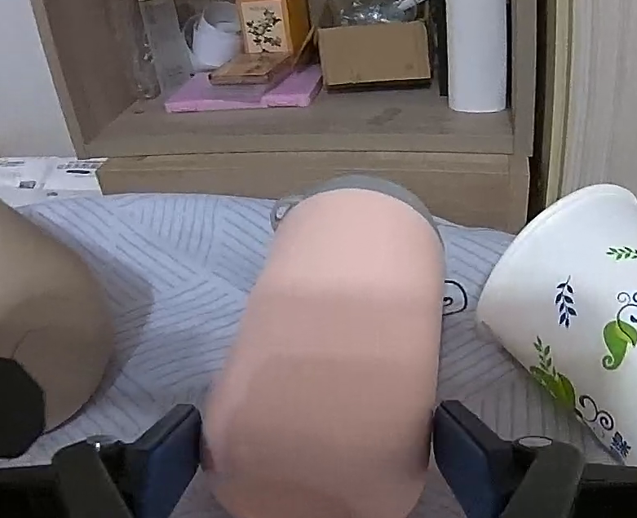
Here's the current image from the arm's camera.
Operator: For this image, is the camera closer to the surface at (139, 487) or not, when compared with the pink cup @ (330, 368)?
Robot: yes
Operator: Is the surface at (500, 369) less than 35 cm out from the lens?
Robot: yes
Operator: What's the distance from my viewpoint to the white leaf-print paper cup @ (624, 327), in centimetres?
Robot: It's about 14.7 cm away.
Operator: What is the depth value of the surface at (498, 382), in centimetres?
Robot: Maybe 19.6 cm.
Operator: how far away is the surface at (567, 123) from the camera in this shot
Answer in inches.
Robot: About 17.3 in from the camera.
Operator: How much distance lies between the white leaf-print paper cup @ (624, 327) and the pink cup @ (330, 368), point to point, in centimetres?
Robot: About 8.1 cm apart.
